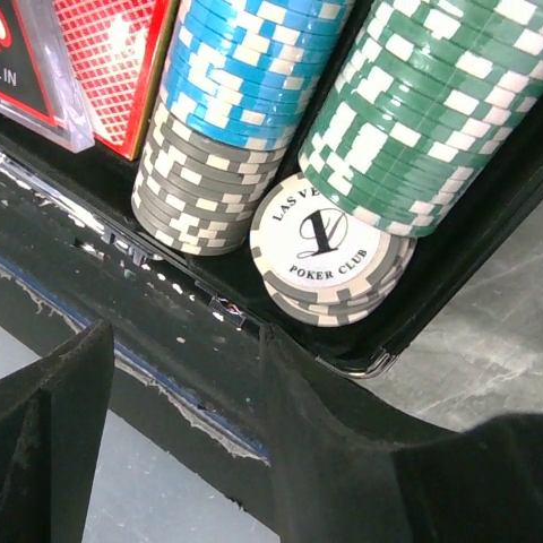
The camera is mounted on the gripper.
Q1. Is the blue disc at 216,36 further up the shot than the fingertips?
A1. yes

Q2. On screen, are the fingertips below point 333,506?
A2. no

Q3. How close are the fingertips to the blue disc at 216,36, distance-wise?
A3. 3.2 inches

